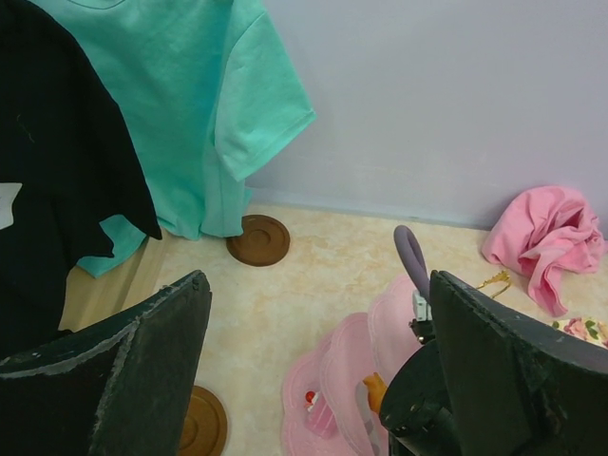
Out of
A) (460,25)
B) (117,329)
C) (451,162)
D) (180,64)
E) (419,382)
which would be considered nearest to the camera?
(117,329)

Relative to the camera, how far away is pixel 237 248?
690mm

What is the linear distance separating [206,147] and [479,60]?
43.8 centimetres

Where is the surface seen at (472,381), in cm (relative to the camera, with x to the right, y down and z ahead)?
(4.4, 4.0, 10.6)

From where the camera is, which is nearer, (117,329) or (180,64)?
(117,329)

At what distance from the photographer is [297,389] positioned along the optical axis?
541mm

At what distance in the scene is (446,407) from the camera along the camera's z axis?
0.611ft

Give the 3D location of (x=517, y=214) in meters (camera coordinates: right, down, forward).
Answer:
(0.411, -0.027, 0.773)

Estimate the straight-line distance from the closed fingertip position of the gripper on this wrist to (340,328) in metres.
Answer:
0.346

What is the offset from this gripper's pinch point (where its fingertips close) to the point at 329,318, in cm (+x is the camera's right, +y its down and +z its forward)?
(3.3, 12.0, 48.1)

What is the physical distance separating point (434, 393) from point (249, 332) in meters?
0.439

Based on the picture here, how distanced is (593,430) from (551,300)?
2.452 ft

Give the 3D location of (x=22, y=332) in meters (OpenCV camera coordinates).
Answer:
(-0.288, 0.107, 0.427)

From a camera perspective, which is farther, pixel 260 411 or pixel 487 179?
pixel 487 179

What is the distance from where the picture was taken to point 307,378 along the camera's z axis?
55.5cm

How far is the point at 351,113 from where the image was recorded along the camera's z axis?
0.693 m

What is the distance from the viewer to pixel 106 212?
54.1 centimetres

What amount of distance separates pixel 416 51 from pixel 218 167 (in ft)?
1.148

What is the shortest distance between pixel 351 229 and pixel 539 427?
70.2 cm

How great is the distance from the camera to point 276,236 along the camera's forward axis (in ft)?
2.362

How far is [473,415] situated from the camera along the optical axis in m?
0.105

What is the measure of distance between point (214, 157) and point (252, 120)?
0.093m

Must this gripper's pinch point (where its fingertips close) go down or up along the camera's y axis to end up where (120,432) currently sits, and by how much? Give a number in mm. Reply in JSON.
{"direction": "down", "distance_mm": 22}

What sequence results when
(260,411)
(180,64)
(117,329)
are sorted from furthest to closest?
(260,411) > (180,64) > (117,329)

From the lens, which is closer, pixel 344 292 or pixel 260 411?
pixel 260 411

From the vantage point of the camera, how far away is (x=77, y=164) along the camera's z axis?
1.449 feet

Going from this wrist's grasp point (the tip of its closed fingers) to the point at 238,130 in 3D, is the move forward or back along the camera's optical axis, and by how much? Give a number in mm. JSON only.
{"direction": "forward", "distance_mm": 305}
